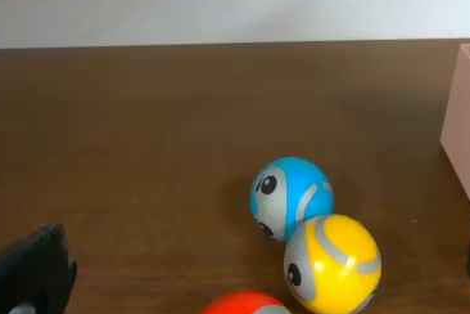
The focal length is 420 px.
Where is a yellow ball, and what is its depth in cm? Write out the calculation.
Pixel: (331, 251)
Endpoints: (284, 266), (380, 266)
Size in the image = 380 − 284 = 96 px
Actual size ≈ 5.6 cm
Distance = focal length × actual size ÷ size in the image = 420 × 5.6 ÷ 96 = 24.5 cm
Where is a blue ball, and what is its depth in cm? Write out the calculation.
Pixel: (292, 193)
Endpoints: (255, 217), (323, 174)
Size in the image = √((323 − 255)² + (217 − 174)²) = 80 px
Actual size ≈ 5.6 cm
Distance = focal length × actual size ÷ size in the image = 420 × 5.6 ÷ 80 = 29.4 cm
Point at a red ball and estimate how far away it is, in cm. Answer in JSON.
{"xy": [243, 308], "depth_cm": 20.4}
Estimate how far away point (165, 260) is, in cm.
29.6
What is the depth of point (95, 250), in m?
0.306
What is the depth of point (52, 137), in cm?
43.2
